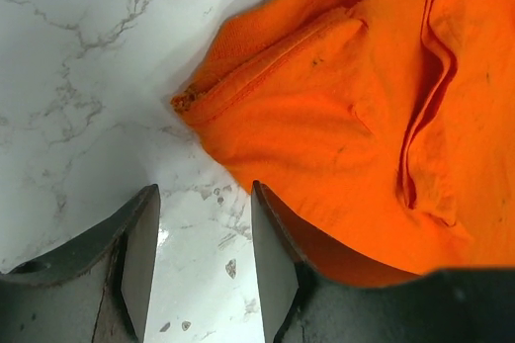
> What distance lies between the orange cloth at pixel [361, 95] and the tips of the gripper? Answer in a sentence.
The Euclidean distance from the gripper fingertips to the orange cloth is 10 cm.
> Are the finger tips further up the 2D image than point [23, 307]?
Yes.
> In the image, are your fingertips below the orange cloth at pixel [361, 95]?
Yes.
